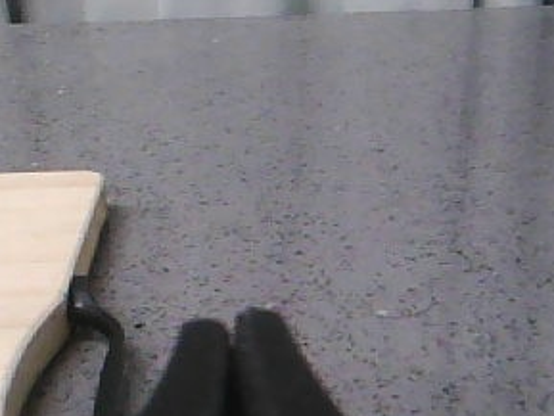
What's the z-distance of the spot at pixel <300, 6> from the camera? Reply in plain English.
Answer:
It's about 69.8 centimeters away.
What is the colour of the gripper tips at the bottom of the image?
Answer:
Black or very dark grey.
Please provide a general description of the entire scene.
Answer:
The photo shows a broad, speckled grey surface with a smooth, slightly reflective appearance. A pale wooden object enters from the left edge, with a curved black item beside it. The dark, blurred tips of the gripper are visible at the bottom.
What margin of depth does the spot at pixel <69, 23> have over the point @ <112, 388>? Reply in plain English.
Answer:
Something like 41.1 centimeters.
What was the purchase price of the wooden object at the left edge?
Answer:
The photo cannot reveal its price.
